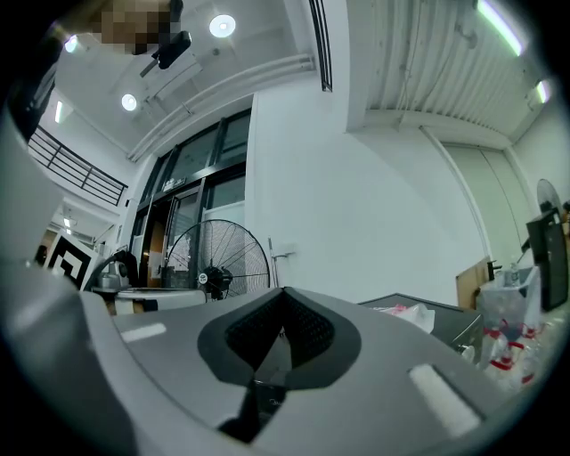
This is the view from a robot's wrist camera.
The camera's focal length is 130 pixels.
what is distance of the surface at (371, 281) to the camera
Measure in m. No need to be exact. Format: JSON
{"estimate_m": 0.81}
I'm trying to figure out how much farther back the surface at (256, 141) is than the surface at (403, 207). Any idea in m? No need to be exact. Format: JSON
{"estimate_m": 0.58}
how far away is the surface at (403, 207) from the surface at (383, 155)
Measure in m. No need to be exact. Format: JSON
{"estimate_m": 0.55}
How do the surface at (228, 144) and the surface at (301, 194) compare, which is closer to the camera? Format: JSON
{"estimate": "surface at (301, 194)"}
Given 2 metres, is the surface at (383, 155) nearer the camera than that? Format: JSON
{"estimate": true}
